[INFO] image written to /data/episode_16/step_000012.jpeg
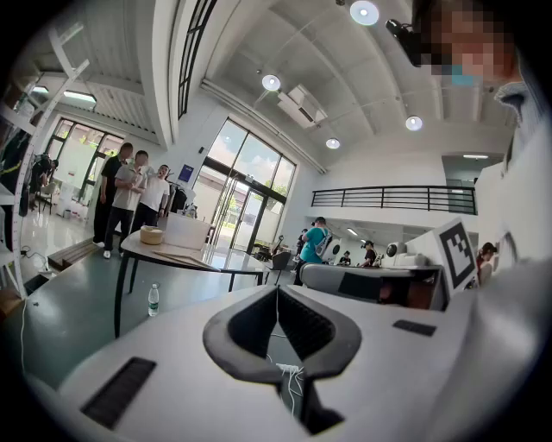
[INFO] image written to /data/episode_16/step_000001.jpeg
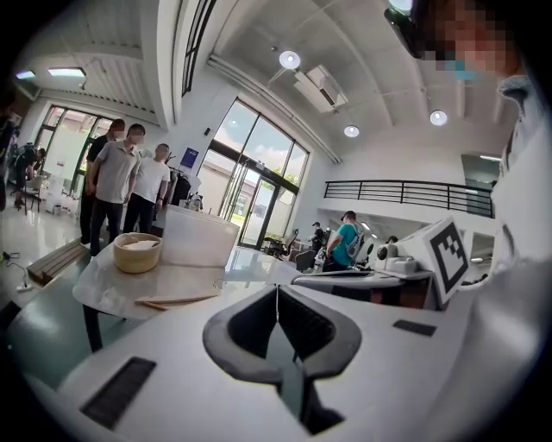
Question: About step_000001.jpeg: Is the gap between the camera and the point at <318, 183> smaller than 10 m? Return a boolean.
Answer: true

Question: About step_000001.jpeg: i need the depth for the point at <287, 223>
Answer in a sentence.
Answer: The depth at the point at <287, 223> is 5.11 m.

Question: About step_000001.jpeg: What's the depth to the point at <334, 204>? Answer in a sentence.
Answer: Relative to the camera, the point at <334, 204> sits at a depth of 5.12 m.

